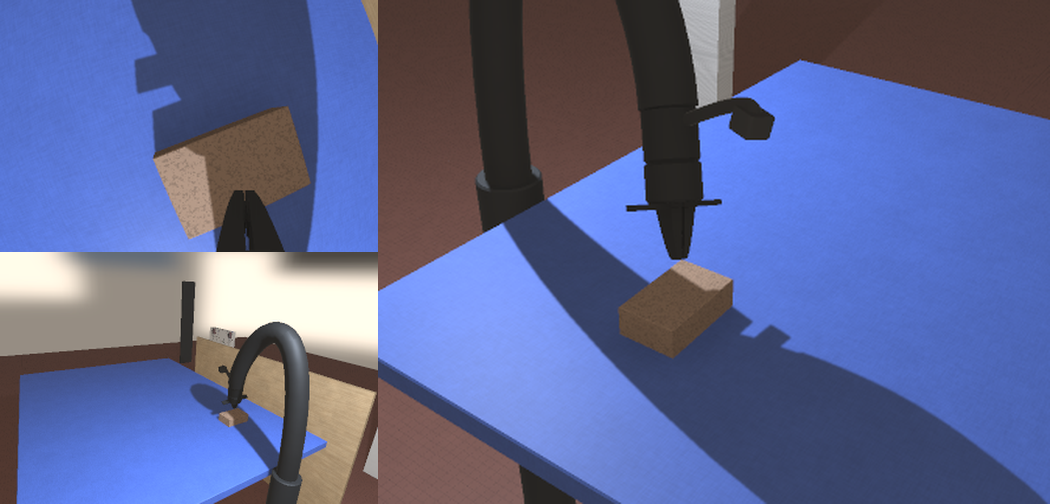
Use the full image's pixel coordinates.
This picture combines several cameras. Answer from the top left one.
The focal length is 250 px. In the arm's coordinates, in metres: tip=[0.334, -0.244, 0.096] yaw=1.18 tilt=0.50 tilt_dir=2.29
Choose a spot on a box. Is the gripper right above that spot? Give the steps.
Box: at (231, 167)
Where the gripper would land: (230, 185)
Offset right in the image: about 0.001 m
Offset up in the image: about 0.014 m
Image right, in the arm's axes = (cos(yaw), sin(yaw)) = (cos(1.18), sin(1.18)) = (0.381, 0.925)
Image up, in the arm's axes = (-sin(yaw), cos(yaw)) = (-0.925, 0.381)
Move = offset right * image right + offset up * image up = 0.001 * (0.381, 0.925) + 0.014 * (-0.925, 0.381) = (-0.013, 0.006) m
Goal = tip + move = (0.334, -0.244) + (-0.013, 0.006) = (0.321, -0.238) m
Distance to move = sqrt((-0.013)^2 + 0.006^2) = 0.014 m
Lined up (within 0.02 m)? 0.014 < 0.02, so yes
